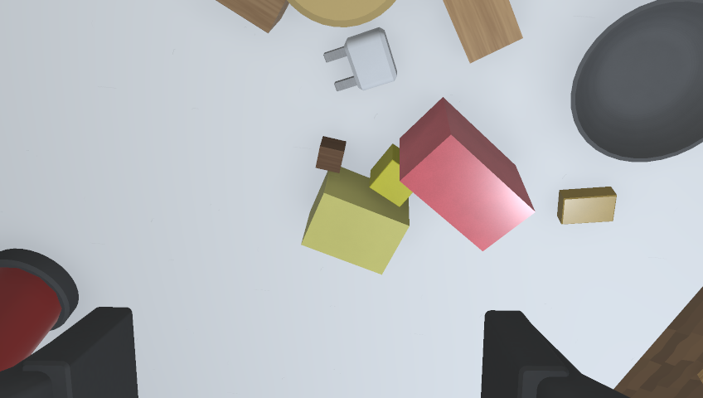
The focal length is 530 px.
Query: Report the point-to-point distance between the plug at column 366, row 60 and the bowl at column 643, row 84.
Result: Around 19.5 cm.
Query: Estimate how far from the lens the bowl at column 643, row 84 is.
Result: Around 36.7 cm.
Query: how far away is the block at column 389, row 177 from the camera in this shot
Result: Around 39.1 cm.
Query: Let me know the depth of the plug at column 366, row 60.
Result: Around 35.9 cm.
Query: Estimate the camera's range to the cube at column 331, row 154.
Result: Around 39.6 cm.
